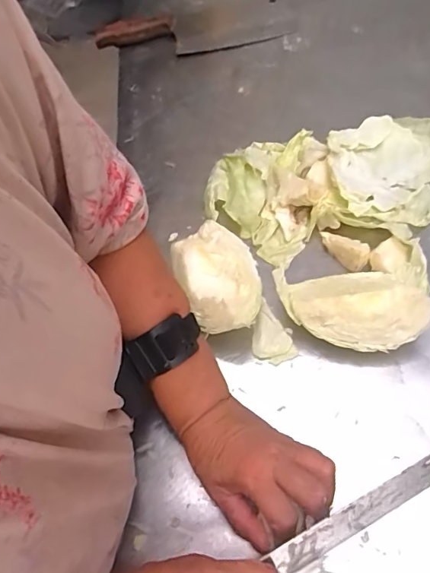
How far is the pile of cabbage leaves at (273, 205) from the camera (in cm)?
53.3
